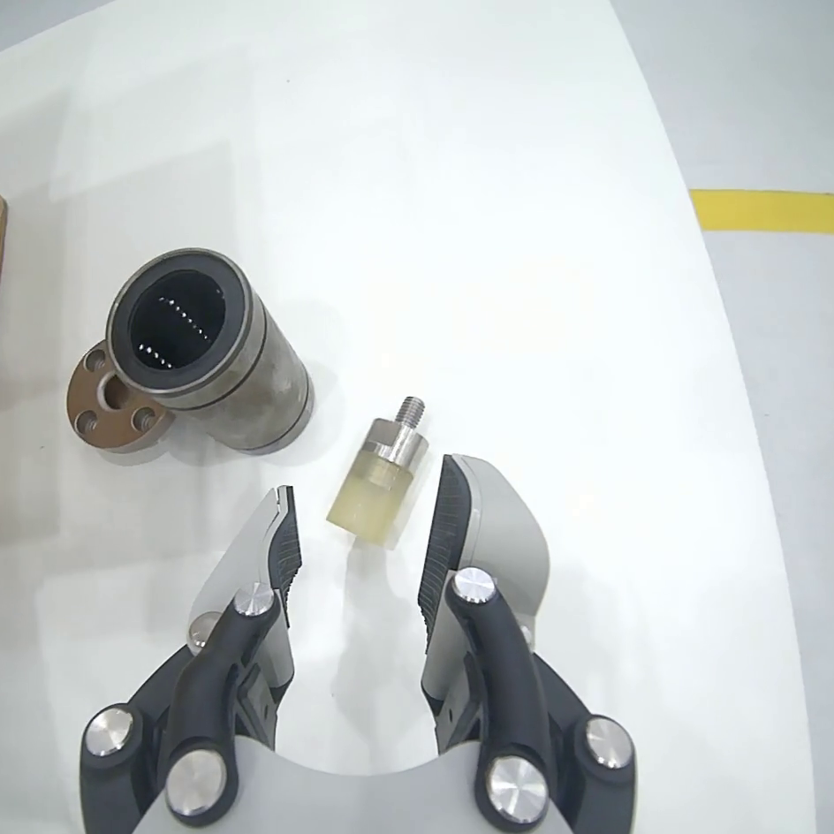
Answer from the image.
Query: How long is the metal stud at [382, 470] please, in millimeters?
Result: About 60 millimeters.
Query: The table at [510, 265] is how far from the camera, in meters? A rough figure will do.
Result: About 0.20 meters.
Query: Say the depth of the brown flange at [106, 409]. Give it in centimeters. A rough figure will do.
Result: About 19 centimeters.
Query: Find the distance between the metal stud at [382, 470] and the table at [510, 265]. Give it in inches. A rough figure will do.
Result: About 5 inches.
